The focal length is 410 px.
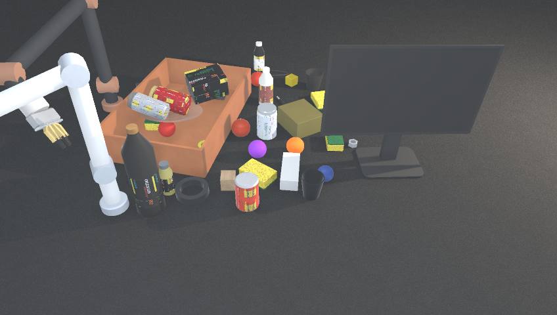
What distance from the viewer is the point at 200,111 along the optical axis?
5.270ft

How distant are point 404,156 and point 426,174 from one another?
105mm

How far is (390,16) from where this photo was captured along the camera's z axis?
265.0 centimetres

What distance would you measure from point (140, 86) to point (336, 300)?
113.2 cm

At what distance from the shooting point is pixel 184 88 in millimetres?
1858

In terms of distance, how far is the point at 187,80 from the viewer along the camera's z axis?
164.8cm

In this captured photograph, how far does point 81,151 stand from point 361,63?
3.431 ft

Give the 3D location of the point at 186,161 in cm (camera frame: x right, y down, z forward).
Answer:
(-30.9, 1.4, 137.1)

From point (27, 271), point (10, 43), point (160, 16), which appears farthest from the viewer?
point (160, 16)

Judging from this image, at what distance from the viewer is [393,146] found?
56.91 inches

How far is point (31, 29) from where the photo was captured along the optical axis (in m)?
2.337

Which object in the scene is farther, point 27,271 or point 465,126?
point 465,126

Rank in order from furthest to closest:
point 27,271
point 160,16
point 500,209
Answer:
1. point 160,16
2. point 500,209
3. point 27,271

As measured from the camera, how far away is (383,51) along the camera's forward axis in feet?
3.939

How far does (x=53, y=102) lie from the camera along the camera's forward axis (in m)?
1.751

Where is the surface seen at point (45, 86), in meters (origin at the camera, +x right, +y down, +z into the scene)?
(-0.544, -0.165, 0.949)

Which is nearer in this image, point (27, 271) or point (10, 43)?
point (27, 271)

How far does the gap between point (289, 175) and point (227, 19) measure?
1542 millimetres

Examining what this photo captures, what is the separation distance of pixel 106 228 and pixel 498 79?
188.5 cm

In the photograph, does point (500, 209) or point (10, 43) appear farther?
point (10, 43)

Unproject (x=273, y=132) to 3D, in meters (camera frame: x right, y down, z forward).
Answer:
(-0.019, -0.097, 1.558)

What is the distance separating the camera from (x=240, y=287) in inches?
42.33

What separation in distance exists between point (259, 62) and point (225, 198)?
2.845ft
